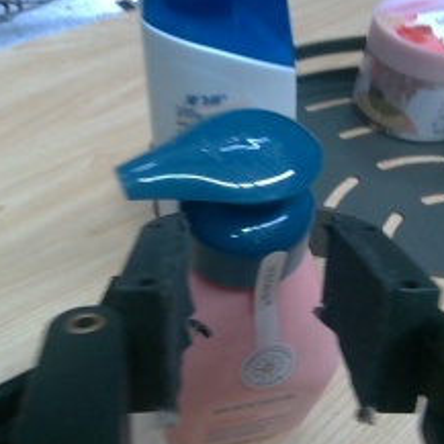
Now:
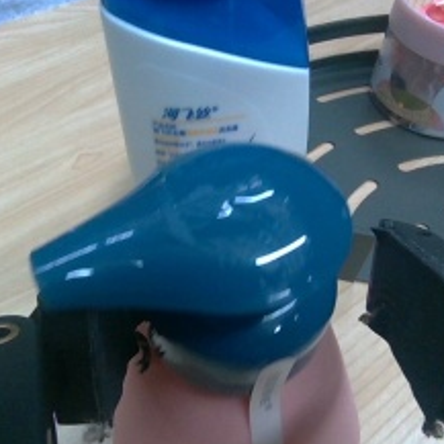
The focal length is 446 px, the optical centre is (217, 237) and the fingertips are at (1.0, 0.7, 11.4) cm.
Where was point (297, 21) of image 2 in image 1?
[286, 29]
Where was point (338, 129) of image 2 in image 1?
[324, 134]
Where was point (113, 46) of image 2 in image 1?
[150, 47]
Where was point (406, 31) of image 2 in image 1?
[381, 49]
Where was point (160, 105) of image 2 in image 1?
[183, 93]
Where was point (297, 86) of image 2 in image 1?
[286, 82]
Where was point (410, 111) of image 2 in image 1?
[386, 118]
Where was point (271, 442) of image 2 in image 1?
[270, 334]
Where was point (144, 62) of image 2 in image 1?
[173, 60]
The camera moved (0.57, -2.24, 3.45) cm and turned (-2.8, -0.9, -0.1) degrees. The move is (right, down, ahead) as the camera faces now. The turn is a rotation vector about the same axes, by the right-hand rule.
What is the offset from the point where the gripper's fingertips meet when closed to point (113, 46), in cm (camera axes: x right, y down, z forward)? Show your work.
Same point in image 1: (150, 47)
Lens distortion: small
Corrected for the turn = (150, 47) rotated by (2.8, 0.9, 0.1) degrees = (156, 21)
Shift in x = 156 - 113 = 43 px
Pixels from centre = 156 - 217 = -61 px
Depth = (focal length * move right - pixels from centre * move ahead) / shift = (446 * 0.57 - (-61) * 3.45) / 43 = (254.22 - (-210.45)) / 43 = 464.67 / 43 = 10.8 cm
Right of the camera = (x - centre x) * depth / focal length = (113 - 217) * 10.8 / 446 = -2.5 cm
Down from the camera = (y - centre y) * depth / focal length = (46 - 237) * 10.8 / 446 = -4.6 cm
Offset = (right, down, depth) - fingertips = (-2.5, -4.6, 10.8) - (1.0, 0.7, 11.4) = (-3.5, -5.3, -0.6) cm
Between the fingers? no
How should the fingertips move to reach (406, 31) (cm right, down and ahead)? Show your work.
Same point in image 1: (381, 49)
Lens distortion: small
Corrected for the turn = (381, 49) rotated by (2.8, 0.9, 0.1) degrees = (393, 22)
Shift in x = 393 - 406 = -13 px
Pixels from centre = 393 - 217 = 176 px
Depth = (focal length * move right - pixels from centre * move ahead) / shift = (446 * 0.57 - 176 * 3.45) / (-13) = (254.22 - 607.2) / (-13) = -352.98 / (-13) = 27.2 cm
Right of the camera: about 11.6 cm
Down from the camera: about -12.7 cm
Offset = (right, down, depth) - fingertips = (11.6, -12.7, 27.2) - (1.0, 0.7, 11.4) = (10.6, -13.4, 15.8) cm
Between the fingers? no
